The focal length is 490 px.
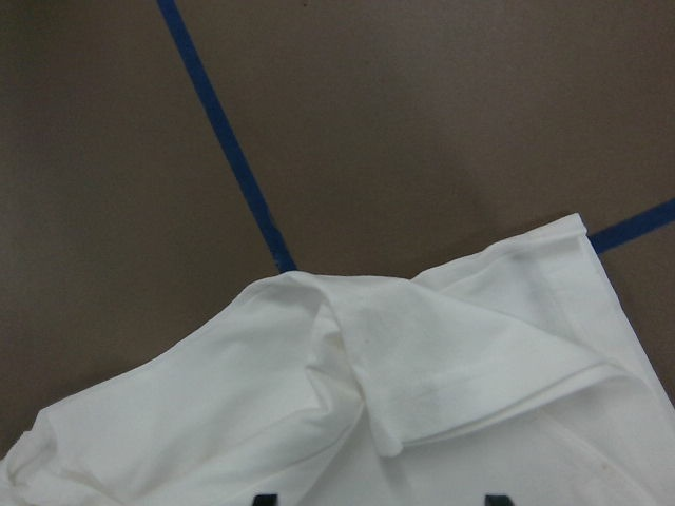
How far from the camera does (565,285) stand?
232 mm

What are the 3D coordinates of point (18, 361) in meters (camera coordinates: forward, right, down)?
(0.304, -0.201, 0.069)

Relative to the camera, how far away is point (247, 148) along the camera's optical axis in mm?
275

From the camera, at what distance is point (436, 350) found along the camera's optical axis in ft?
0.796

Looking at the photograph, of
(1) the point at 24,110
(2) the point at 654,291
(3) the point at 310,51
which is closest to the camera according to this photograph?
(2) the point at 654,291

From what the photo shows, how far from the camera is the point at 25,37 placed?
12.26 inches

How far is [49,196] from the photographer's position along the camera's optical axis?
11.95 inches

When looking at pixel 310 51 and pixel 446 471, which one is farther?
pixel 310 51

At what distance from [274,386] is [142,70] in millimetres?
202

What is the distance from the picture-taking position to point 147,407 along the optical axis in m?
0.280

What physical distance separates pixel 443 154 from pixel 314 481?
0.181m

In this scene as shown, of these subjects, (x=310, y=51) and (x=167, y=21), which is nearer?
(x=310, y=51)

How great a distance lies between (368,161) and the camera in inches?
10.21

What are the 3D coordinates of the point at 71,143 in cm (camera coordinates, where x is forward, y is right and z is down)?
(30.2, -16.6, -6.7)

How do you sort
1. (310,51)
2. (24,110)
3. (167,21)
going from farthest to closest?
1. (24,110)
2. (167,21)
3. (310,51)

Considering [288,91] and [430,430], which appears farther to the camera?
[288,91]

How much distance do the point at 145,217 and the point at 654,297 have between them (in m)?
0.272

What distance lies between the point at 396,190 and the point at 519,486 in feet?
0.514

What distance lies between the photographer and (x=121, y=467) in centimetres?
28.2

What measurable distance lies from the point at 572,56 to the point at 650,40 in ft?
0.116

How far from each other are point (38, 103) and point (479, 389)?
313mm

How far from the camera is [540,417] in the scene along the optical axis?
0.233 m

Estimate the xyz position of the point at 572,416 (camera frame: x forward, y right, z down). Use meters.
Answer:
(0.230, 0.110, 0.078)
